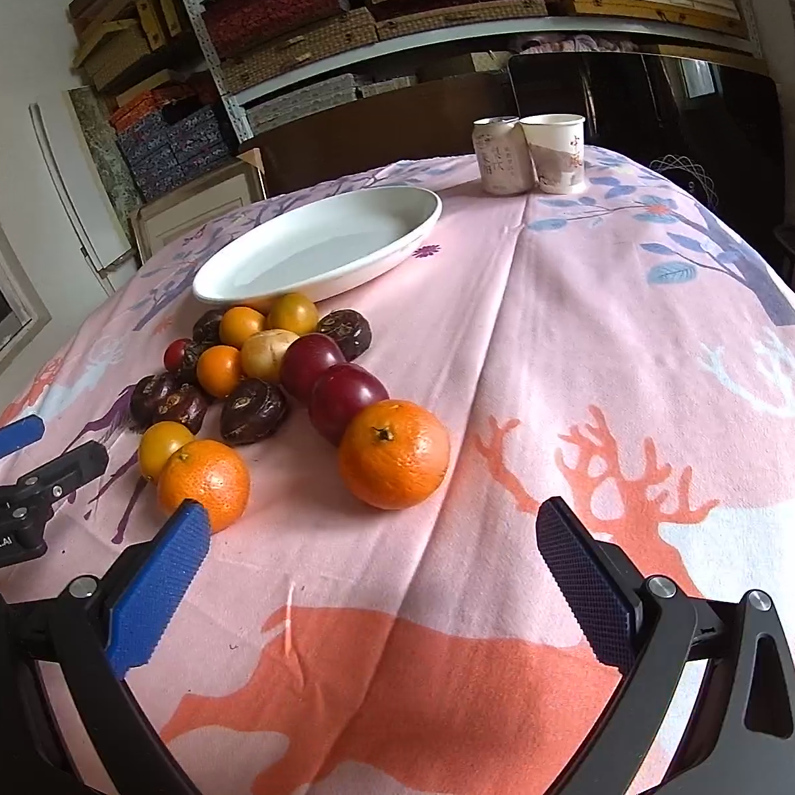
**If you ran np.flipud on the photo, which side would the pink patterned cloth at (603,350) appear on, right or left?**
Right

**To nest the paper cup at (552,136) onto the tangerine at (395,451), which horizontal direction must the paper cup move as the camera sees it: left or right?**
Left

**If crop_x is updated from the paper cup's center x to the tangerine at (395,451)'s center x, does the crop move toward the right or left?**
Left

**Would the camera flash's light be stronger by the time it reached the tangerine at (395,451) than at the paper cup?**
Yes

